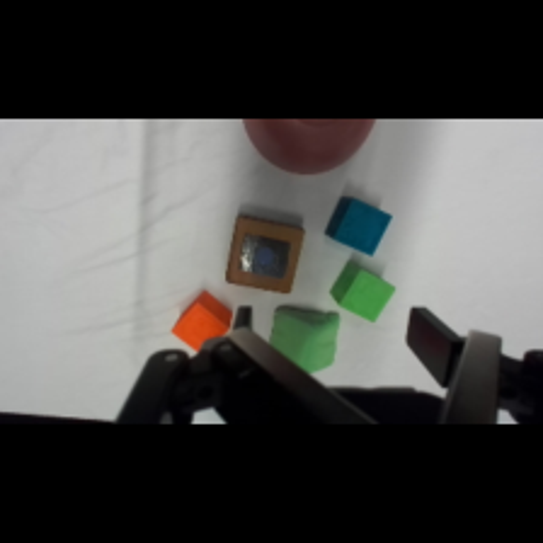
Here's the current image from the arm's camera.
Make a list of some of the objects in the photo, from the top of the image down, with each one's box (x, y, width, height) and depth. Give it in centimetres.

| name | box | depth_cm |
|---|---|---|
| dark red bowl | [245, 119, 131, 56] | 36.0 |
| blue cube | [327, 196, 66, 61] | 36.9 |
| brown wooden square block | [225, 216, 80, 77] | 37.5 |
| bright green cube | [332, 262, 63, 60] | 37.9 |
| orange cube | [172, 291, 61, 60] | 38.2 |
| bright green cube | [269, 308, 70, 65] | 40.3 |

